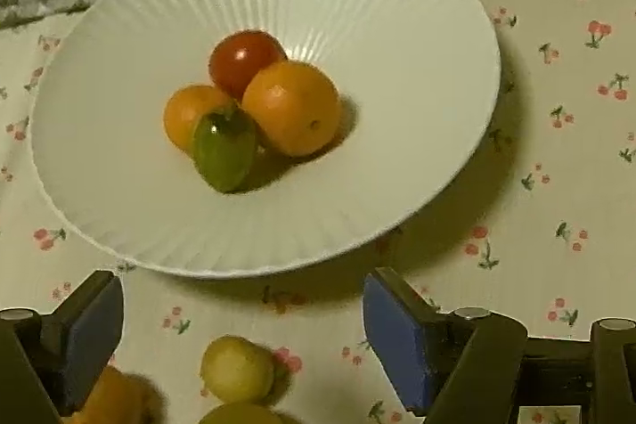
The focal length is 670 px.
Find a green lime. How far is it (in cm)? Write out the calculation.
Pixel: (225, 141)
Edges: (224, 107), (224, 191)
Span in the image = 191 - 107 = 84 px
Physical span: about 3.5 cm
Depth = focal length * physical span / span in the image = 670 * 3.5 / 84 = 27.9 cm
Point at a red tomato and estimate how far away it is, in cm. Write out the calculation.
Pixel: (245, 53)
Edges: (215, 85), (269, 35)
Span in the image = sqrt((269 - 215)^2 + (85 - 35)^2) = 74 px
Physical span: about 3.4 cm
Depth = focal length * physical span / span in the image = 670 * 3.4 / 74 = 30.8 cm
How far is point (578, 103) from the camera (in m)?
0.278
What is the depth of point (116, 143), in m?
0.308
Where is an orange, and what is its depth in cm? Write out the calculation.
Pixel: (295, 105)
Edges: (265, 67), (325, 146)
Span in the image = sqrt((325 - 265)^2 + (146 - 67)^2) = 99 px
Physical span: about 4.2 cm
Depth = focal length * physical span / span in the image = 670 * 4.2 / 99 = 28.4 cm
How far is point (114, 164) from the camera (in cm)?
29.8
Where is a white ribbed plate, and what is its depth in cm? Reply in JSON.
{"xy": [354, 0], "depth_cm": 33.0}
